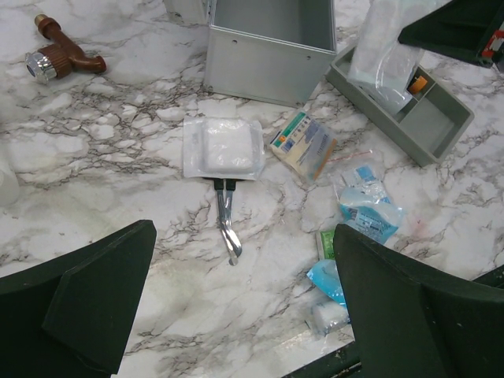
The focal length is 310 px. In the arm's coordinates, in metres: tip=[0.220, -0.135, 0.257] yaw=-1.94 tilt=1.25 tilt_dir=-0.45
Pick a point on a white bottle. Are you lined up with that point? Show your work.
White bottle: pixel (9, 187)
Spot straight below the gripper: (205, 278)
Offset right in the image ≈ -0.219 m
Offset up in the image ≈ 0.090 m
Image right, in the arm's axes = (cos(yaw), sin(yaw)) = (cos(-1.94), sin(-1.94)) = (-0.361, -0.933)
Image up, in the arm's axes = (-sin(yaw), cos(yaw)) = (0.933, -0.361)
Move = offset right × image right + offset up × image up = -0.219 × (-0.361, -0.933) + 0.090 × (0.933, -0.361) = (0.163, 0.172) m
Target = tip + move = (0.220, -0.135) + (0.163, 0.172) = (0.383, 0.037) m
Length of the move = √(0.163² + 0.172²) = 0.237 m
Lined up (within 0.02 m)? 0.237 ≥ 0.02, so no
